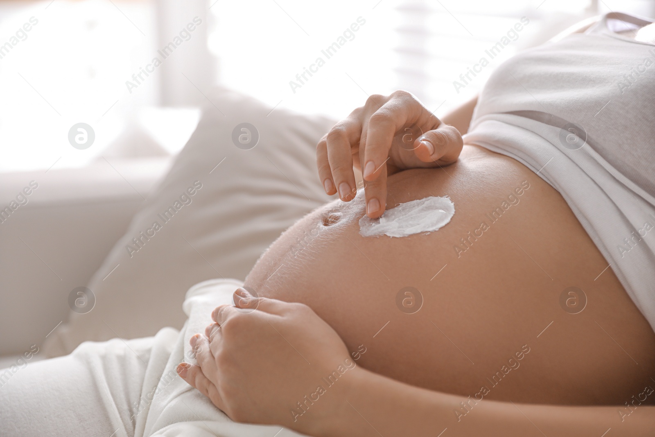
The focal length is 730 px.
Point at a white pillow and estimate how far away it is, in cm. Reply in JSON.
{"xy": [203, 219], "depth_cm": 93.4}
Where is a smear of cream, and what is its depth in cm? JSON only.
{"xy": [410, 218], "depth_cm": 61.1}
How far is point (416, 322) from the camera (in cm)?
56.9
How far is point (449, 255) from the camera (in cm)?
58.7
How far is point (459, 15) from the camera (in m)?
1.29
